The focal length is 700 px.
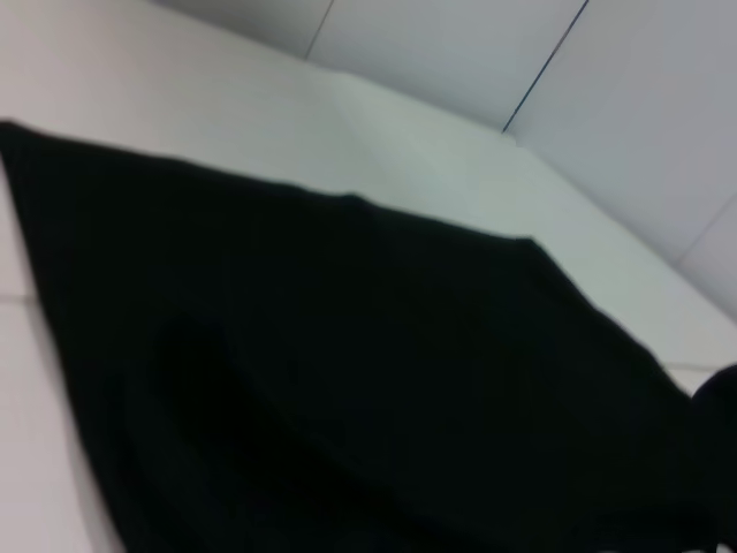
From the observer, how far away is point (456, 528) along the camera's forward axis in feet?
1.047

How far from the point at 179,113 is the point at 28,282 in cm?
27.8

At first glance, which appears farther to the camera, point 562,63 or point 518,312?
point 562,63

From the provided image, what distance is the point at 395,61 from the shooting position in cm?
99.3

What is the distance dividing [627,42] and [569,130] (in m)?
0.148

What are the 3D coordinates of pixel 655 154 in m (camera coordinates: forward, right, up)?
(1.000, 0.417, 0.177)

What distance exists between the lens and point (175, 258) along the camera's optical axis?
1.267ft

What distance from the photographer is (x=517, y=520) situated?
1.136 ft

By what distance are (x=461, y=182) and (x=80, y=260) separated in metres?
0.527

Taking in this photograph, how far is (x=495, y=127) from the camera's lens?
117.7cm

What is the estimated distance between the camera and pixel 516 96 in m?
1.152

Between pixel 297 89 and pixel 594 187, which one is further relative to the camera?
pixel 594 187

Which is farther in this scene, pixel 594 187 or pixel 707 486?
pixel 594 187

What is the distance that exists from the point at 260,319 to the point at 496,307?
0.235 metres

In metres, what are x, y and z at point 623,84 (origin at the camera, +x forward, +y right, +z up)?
(1.043, 0.387, 0.288)

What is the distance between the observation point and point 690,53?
971mm

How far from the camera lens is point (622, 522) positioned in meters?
0.390
